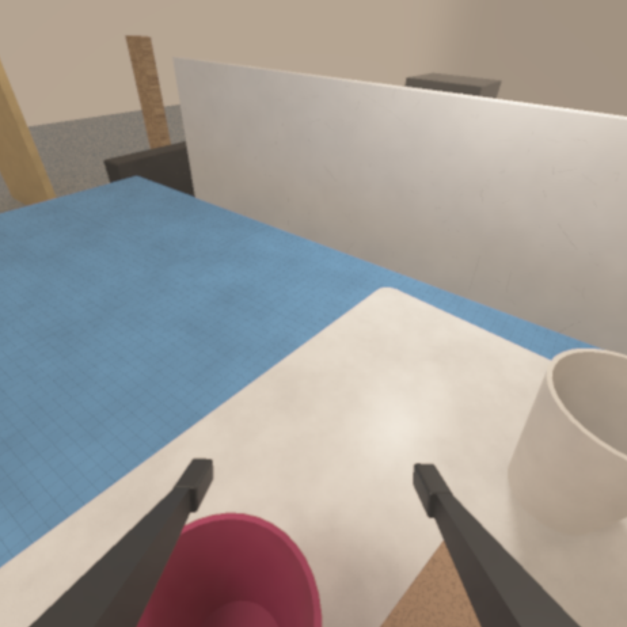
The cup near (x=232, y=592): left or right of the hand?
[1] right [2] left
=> [2]
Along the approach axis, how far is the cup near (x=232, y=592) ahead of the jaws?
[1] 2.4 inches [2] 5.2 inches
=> [1]
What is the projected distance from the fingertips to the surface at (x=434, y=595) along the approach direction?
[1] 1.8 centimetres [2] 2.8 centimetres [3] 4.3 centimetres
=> [3]
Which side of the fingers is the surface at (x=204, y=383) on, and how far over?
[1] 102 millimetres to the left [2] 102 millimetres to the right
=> [1]
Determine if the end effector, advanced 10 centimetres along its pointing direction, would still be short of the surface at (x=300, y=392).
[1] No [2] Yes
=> [2]
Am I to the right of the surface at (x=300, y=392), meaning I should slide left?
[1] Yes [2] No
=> [1]
